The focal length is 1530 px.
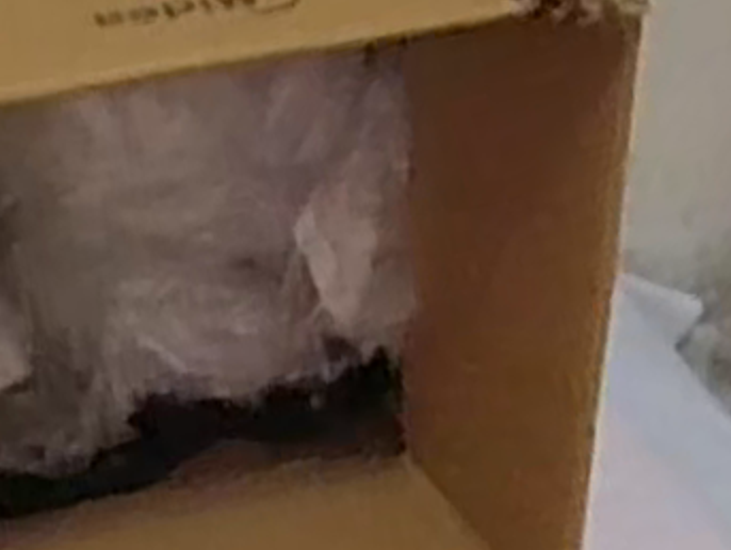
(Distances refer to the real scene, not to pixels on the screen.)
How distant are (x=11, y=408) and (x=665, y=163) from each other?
39.6cm

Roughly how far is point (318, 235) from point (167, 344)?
112 millimetres

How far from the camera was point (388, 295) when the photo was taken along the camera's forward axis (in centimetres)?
62.9

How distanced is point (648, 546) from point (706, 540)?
28mm

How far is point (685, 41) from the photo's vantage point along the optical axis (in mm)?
824

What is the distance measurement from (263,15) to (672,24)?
425mm

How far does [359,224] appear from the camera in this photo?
0.610m

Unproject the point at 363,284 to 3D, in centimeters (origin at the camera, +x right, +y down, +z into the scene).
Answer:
(-0.1, 0.4, 62.6)

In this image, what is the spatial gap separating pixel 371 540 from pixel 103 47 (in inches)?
11.00

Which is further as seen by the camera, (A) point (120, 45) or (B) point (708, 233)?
(B) point (708, 233)

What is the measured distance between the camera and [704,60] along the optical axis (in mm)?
836

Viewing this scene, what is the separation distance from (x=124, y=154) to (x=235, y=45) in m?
0.173

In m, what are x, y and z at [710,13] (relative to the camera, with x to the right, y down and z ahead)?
(0.177, -0.134, 0.822)

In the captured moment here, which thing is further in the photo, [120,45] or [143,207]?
[143,207]

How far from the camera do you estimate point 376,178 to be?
603 millimetres

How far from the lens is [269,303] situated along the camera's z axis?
0.676 meters

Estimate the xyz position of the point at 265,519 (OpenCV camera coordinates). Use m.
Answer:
(-0.043, 0.104, 0.649)

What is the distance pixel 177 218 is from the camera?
1.983ft

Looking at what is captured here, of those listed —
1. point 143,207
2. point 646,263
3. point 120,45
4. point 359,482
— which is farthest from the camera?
point 646,263

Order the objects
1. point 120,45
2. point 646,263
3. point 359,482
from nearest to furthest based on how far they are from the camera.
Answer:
point 120,45 → point 359,482 → point 646,263

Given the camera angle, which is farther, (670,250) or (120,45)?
(670,250)

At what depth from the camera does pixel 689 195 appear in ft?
2.872

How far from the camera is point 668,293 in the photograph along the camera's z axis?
88.6 centimetres
